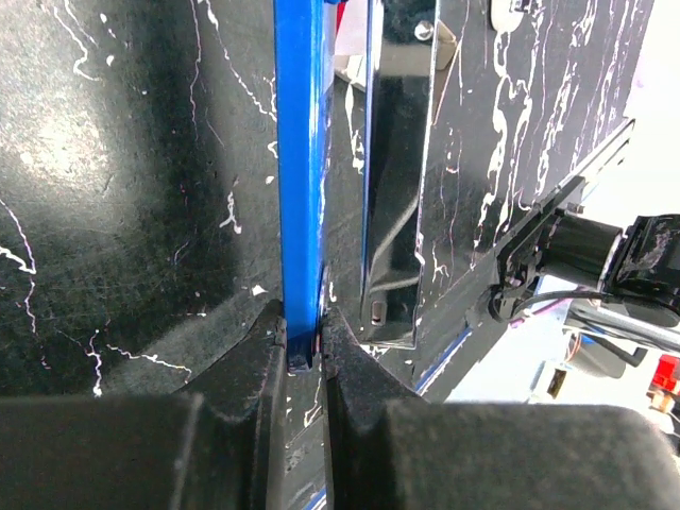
The depth of the point at (154,53) is 11.7 cm.
Subtracting the depth of the point at (275,359) from that of the point at (274,159) gives 6.7 cm.
The camera depth at the point at (137,378) is 14.5 cm.
In the real scene, the point at (274,159) and the point at (137,378) are separated by 8.7 cm, point to point.
The photo places the point at (513,215) at a depth of 38.9 cm.
In camera coordinates, the point at (122,172) has a depth of 12.0 cm.
